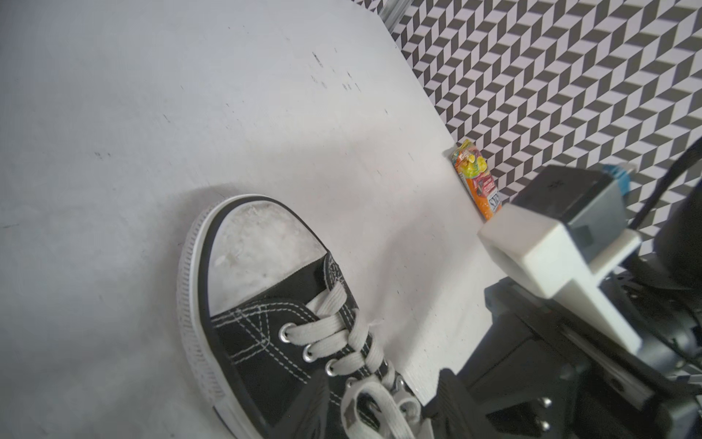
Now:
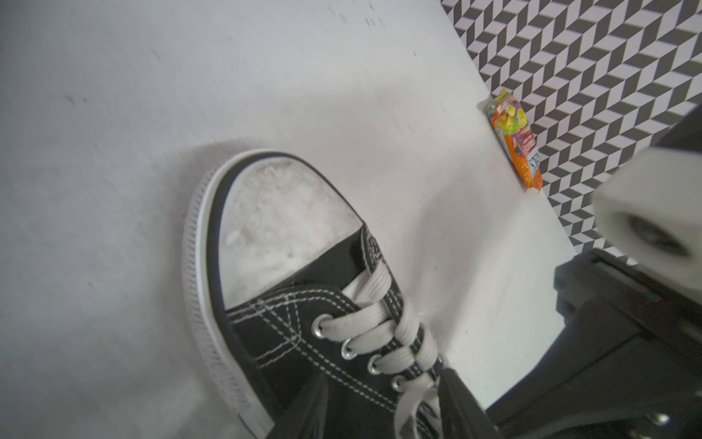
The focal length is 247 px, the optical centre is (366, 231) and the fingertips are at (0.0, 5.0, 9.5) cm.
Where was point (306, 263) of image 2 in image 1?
[277, 281]
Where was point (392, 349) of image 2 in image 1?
[346, 354]
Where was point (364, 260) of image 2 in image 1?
[325, 280]
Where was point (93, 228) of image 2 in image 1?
[106, 253]
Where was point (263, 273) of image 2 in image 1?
[242, 288]
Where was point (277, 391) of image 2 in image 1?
[247, 385]
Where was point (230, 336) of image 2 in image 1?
[212, 337]
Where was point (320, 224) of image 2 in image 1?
[290, 252]
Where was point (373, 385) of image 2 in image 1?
[330, 385]
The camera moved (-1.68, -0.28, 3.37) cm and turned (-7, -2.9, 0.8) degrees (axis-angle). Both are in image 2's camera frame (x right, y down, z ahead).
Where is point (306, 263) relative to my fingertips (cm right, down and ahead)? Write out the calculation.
Same point in image 1: (277, 281)
Lens distortion: small, but non-square pixels can throw off triangulation
Estimated depth: about 10.6 cm
Right of the camera = (x - centre x) * depth / focal length = (306 - 366) * 10.6 / 247 = -2.6 cm
Down from the camera = (y - centre y) * depth / focal length = (263 - 231) * 10.6 / 247 = 1.4 cm
Offset = (right, down, depth) - fingertips = (-2.6, 1.4, 10.6) - (0.0, 5.0, 9.5) = (-2.6, -3.6, 1.1) cm
Between the fingers? no
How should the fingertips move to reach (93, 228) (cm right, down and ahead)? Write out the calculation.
Same point in image 1: (106, 253)
Lens distortion: small
Corrected for the turn = (106, 253) rotated by (7, 2.9, -0.8) degrees = (132, 226)
Shift in x = 132 - 93 = 39 px
Pixels from centre = 132 - 366 = -234 px
Depth = (focal length * move right - pixels from centre * move ahead) / shift = (247 * (-1.68) - (-234) * 3.37) / 39 = (-414.96 - (-788.58)) / 39 = 373.62 / 39 = 9.6 cm
Right of the camera = (x - centre x) * depth / focal length = (93 - 366) * 9.6 / 247 = -10.6 cm
Down from the camera = (y - centre y) * depth / focal length = (228 - 231) * 9.6 / 247 = -0.1 cm
Offset = (right, down, depth) - fingertips = (-10.6, -0.1, 9.6) - (0.0, 5.0, 9.5) = (-10.6, -5.1, 0.1) cm
Between the fingers? no
